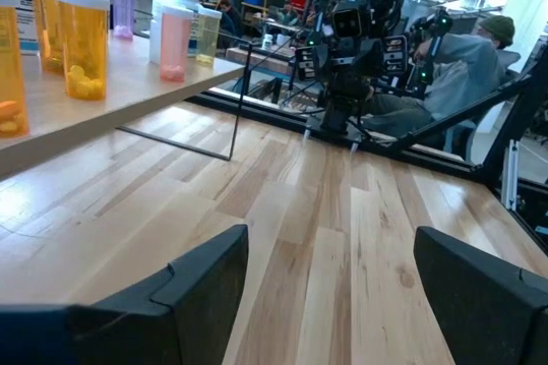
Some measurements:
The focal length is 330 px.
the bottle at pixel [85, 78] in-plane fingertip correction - 0.154 meters left / 0.048 meters up.
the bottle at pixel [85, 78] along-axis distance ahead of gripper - 0.124 meters.
